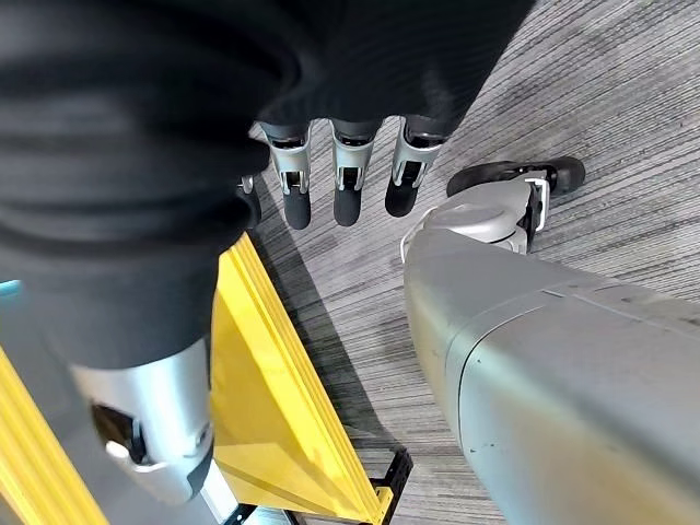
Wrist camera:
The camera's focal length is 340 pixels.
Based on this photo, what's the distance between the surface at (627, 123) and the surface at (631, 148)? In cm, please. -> About 3.3 centimeters
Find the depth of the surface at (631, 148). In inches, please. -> About 18.0 inches
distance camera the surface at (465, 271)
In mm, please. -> About 192 millimeters
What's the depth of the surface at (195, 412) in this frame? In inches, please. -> About 3.0 inches
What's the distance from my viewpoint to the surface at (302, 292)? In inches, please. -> About 32.2 inches
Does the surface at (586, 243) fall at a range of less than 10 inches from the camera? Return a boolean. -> False
